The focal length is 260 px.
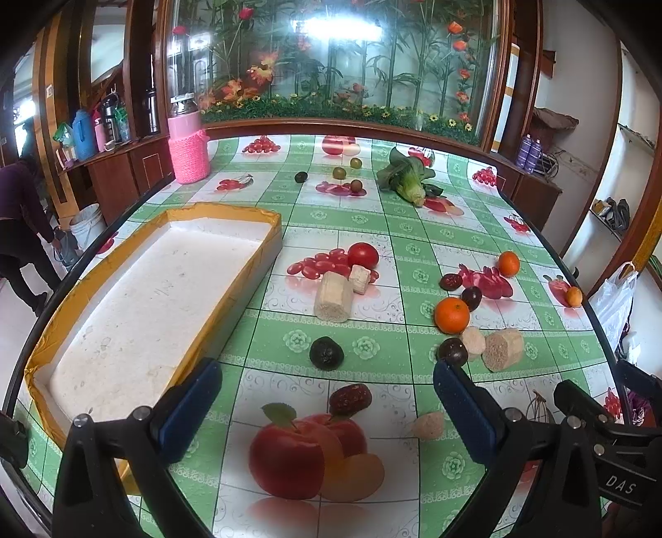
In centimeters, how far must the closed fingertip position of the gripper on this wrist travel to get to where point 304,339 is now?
8.1

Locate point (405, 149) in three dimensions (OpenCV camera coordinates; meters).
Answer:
(0.187, -0.323, 0.522)

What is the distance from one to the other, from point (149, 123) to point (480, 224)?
5.621ft

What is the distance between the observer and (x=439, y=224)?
0.363 meters

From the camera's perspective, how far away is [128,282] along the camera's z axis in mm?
233

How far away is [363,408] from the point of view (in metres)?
0.166

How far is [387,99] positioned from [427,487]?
1.429m

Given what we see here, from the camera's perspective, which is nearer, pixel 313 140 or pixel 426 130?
pixel 313 140

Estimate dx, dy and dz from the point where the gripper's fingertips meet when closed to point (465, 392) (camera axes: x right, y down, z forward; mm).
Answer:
(52, 5, -52)

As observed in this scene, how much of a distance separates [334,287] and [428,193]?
349 mm

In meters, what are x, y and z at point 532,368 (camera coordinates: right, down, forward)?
(0.214, 0.087, 0.190)

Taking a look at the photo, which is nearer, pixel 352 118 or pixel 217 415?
pixel 217 415

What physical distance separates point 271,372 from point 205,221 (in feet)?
0.711

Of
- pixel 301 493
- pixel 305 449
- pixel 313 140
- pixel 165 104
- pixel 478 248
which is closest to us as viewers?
pixel 301 493

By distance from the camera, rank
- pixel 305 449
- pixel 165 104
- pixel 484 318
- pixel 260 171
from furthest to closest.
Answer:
pixel 165 104, pixel 260 171, pixel 484 318, pixel 305 449

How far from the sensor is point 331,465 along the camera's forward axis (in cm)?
13.8

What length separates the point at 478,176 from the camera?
1.719ft

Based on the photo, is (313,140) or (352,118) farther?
(352,118)

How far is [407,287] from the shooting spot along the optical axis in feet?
0.855

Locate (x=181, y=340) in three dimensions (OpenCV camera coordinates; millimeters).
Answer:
(-127, 48, 194)

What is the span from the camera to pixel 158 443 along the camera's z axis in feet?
0.175

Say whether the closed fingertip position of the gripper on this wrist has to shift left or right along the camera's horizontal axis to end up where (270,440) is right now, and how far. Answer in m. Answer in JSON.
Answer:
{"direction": "left", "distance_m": 0.038}

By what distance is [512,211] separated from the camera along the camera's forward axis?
455 millimetres

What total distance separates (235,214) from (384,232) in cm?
19.1

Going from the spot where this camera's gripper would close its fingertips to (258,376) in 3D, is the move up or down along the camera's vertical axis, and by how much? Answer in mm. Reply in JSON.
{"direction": "down", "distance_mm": 35}

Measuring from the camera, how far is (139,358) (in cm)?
17.4

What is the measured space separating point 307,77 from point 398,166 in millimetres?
1020
